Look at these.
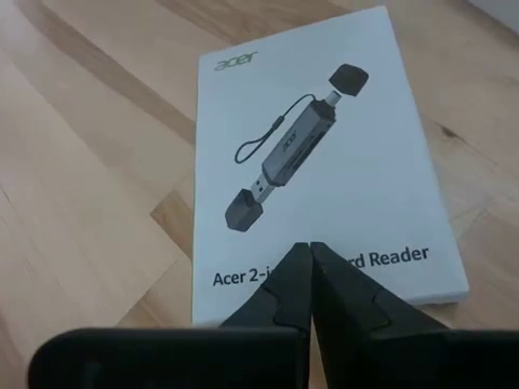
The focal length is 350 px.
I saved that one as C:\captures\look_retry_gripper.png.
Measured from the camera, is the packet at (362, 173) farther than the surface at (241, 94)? no
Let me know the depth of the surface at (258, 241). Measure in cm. Seen from the camera, the surface at (258, 241) lies at a depth of 11.3 cm.
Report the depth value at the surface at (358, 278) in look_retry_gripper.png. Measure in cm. From the lens, the surface at (358, 278) in look_retry_gripper.png is about 7.9 cm away.
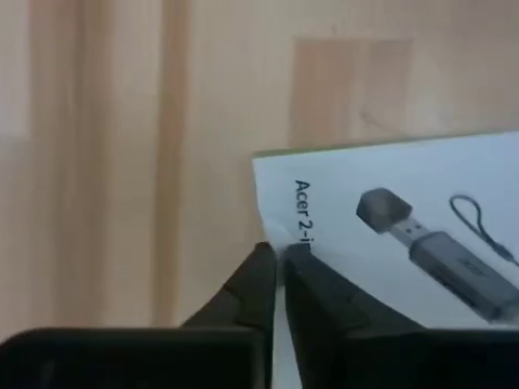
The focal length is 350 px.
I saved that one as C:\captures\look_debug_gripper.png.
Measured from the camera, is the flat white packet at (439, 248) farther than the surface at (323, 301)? yes
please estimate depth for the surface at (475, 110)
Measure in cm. The range from the camera to the surface at (475, 110) is 9.2 cm.
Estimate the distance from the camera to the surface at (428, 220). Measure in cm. The camera depth at the surface at (428, 220) is 9.9 cm.
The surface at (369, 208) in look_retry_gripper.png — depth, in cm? In camera coordinates, the surface at (369, 208) in look_retry_gripper.png has a depth of 10.3 cm.
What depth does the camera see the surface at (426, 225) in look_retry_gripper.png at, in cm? Judging by eye, the surface at (426, 225) in look_retry_gripper.png is 9.6 cm from the camera.
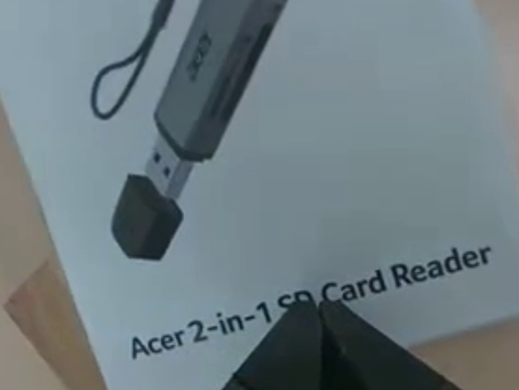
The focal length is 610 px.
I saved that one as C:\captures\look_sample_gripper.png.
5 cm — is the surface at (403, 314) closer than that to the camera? no
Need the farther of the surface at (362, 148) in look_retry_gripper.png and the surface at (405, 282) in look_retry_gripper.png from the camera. Measured from the camera, the farther of the surface at (362, 148) in look_retry_gripper.png and the surface at (405, 282) in look_retry_gripper.png is the surface at (362, 148) in look_retry_gripper.png.
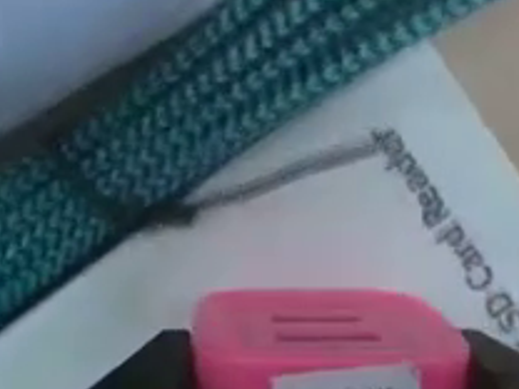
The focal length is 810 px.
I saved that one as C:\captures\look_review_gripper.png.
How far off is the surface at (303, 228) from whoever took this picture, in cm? In camera coordinates, the surface at (303, 228) has a depth of 11.8 cm.
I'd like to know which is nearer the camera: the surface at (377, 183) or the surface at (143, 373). Measured from the camera, the closer of the surface at (377, 183) and the surface at (143, 373) is the surface at (143, 373).
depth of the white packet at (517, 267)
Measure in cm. From the lens, the white packet at (517, 267) is about 12.1 cm away.
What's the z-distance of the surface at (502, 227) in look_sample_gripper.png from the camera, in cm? The surface at (502, 227) in look_sample_gripper.png appears at a camera distance of 9.8 cm.
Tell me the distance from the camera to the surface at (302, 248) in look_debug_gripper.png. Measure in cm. The z-distance from the camera to the surface at (302, 248) in look_debug_gripper.png is 10.0 cm.
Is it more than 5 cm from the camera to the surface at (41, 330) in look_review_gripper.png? yes
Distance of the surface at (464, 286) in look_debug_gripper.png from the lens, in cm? The surface at (464, 286) in look_debug_gripper.png lies at roughly 10.1 cm from the camera.
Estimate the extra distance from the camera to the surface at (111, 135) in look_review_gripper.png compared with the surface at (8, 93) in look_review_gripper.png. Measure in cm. With the surface at (8, 93) in look_review_gripper.png set to zero depth, the surface at (111, 135) in look_review_gripper.png sits at 2.3 cm.
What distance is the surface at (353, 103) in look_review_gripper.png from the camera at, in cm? The surface at (353, 103) in look_review_gripper.png has a depth from the camera of 11.6 cm.
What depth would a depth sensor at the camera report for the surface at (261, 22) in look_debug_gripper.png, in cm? The surface at (261, 22) in look_debug_gripper.png is at a depth of 8.5 cm.
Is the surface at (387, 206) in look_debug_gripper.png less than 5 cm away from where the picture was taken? no
